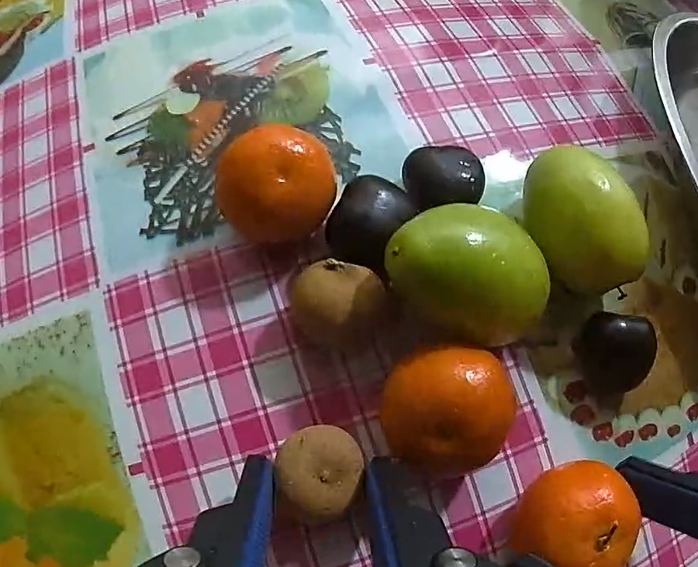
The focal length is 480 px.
### From where this photo was taken, how far away is the small brown fruit at x=317, y=475?
approx. 108 millimetres

### Who is nearer to the camera, the point at x=133, y=369 or the point at x=488, y=240?
the point at x=488, y=240

### The point at x=199, y=34 nearer to the lens than the point at x=342, y=276? Return a boolean.
false

### Distance of the point at x=640, y=497 from the lens?
approx. 114 millimetres

### Along the viewing direction, how far away is the point at x=137, y=393?
approx. 132 millimetres

